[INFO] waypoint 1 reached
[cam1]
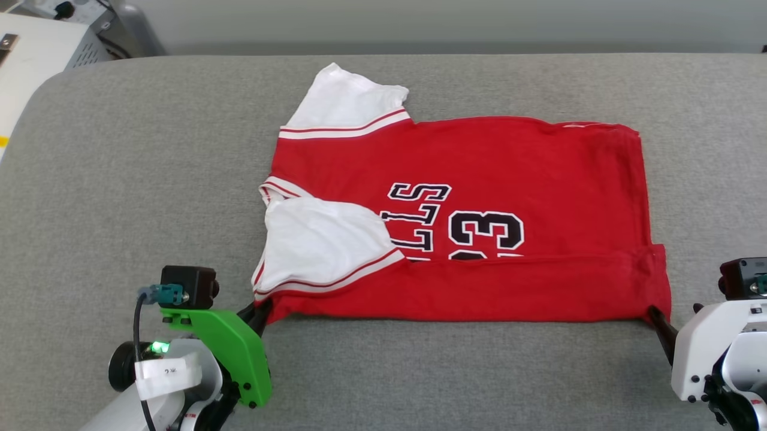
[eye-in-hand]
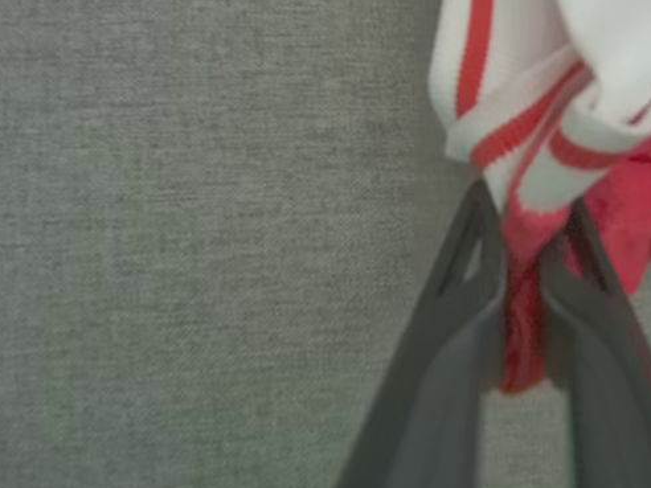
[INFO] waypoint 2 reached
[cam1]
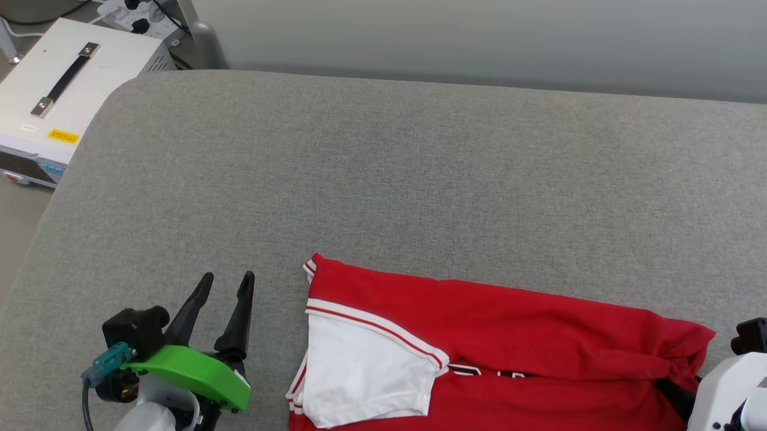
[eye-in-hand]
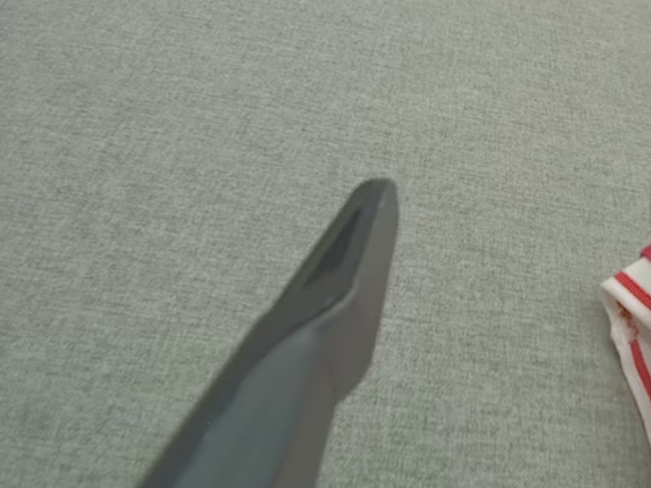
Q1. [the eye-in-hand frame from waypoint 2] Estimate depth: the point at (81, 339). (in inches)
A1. 8 inches

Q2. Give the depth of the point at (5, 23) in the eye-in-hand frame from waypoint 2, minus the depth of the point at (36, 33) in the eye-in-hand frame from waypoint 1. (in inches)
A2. 5 inches

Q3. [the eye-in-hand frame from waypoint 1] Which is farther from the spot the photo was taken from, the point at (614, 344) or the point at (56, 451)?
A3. the point at (56, 451)

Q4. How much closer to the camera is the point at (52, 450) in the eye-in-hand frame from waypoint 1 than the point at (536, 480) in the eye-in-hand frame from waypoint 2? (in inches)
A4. 1 inch

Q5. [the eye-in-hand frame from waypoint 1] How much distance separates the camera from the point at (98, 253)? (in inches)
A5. 6 inches

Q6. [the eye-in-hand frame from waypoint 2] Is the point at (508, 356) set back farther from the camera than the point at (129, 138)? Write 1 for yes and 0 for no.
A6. 0

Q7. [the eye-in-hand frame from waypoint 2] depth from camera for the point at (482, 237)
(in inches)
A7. 9 inches

